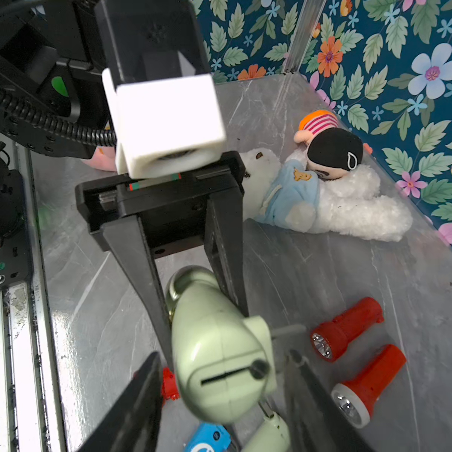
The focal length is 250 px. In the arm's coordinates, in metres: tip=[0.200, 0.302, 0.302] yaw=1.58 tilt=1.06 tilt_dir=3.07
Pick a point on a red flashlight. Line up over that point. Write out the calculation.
Red flashlight: at (331, 338)
Spot straight below the gripper: (218, 364)
Error right in the picture ~ 0.197 m
Error up in the picture ~ 0.061 m
Picture right, in the arm's axes = (cos(yaw), sin(yaw)) = (cos(1.58), sin(1.58)) = (-0.009, 1.000)
Picture up, in the arm's axes = (-sin(yaw), cos(yaw)) = (-1.000, -0.009)
Move = error right * picture right + error up * picture up = 0.197 * (-0.009, 1.000) + 0.061 * (-1.000, -0.009) = (-0.063, 0.196) m
Target = tip + move = (0.200, 0.302) + (-0.063, 0.196) = (0.137, 0.498) m
Distance to move = sqrt((-0.063)**2 + 0.196**2) = 0.206 m
Lined up before the move (within 0.02 m)? 0.206 >= 0.02, so no
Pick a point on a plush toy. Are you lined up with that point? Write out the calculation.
Plush toy: at (296, 201)
Spot straight below the gripper: (218, 364)
Error right in the picture ~ 0.141 m
Error up in the picture ~ 0.220 m
Picture right, in the arm's axes = (cos(yaw), sin(yaw)) = (cos(1.58), sin(1.58)) = (-0.009, 1.000)
Picture up, in the arm's axes = (-sin(yaw), cos(yaw)) = (-1.000, -0.009)
Move = error right * picture right + error up * picture up = 0.141 * (-0.009, 1.000) + 0.220 * (-1.000, -0.009) = (-0.221, 0.139) m
Target = tip + move = (0.200, 0.302) + (-0.221, 0.139) = (-0.021, 0.441) m
Distance to move = sqrt((-0.221)**2 + 0.139**2) = 0.261 m
Lined up (within 0.02 m)? 0.261 >= 0.02, so no
